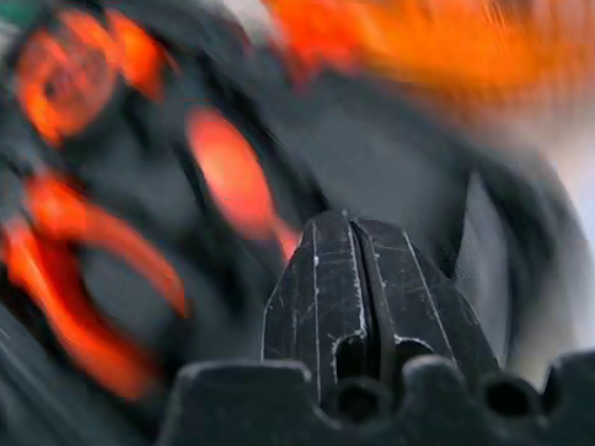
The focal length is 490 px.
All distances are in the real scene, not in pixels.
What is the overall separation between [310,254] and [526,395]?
0.04m

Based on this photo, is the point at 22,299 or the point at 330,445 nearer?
the point at 330,445

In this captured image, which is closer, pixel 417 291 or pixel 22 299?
pixel 417 291

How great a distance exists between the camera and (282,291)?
0.242ft

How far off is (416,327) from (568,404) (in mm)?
20

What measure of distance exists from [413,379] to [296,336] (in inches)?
0.63

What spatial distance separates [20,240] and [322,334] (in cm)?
21.3

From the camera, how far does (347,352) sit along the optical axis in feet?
0.21

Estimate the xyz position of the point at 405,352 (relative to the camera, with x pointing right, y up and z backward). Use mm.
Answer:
(14, -17, -62)

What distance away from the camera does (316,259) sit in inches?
3.03

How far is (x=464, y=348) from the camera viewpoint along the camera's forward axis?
0.06 meters

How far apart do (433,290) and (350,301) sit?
0.043 feet

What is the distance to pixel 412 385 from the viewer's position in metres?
0.06

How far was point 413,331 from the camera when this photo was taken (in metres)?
0.06

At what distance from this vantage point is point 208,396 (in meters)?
0.06

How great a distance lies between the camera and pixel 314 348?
63 millimetres

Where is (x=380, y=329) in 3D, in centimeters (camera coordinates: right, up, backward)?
(1.1, -1.4, -6.5)

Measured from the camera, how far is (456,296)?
0.234 ft

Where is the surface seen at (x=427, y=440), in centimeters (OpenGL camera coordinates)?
(1.4, -2.4, -5.3)

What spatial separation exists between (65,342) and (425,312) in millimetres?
187
